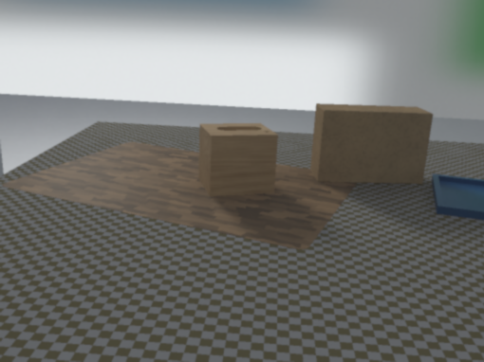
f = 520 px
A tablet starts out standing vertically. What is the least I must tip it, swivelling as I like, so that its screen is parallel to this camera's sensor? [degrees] ~18 deg.
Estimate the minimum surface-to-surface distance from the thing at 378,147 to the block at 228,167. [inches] ~3 in.
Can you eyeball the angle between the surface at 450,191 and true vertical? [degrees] ~90 deg.
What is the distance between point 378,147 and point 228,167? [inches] ~8 in.
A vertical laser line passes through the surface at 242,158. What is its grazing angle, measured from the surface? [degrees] ~0 deg.
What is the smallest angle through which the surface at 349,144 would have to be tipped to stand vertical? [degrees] ~0 deg.
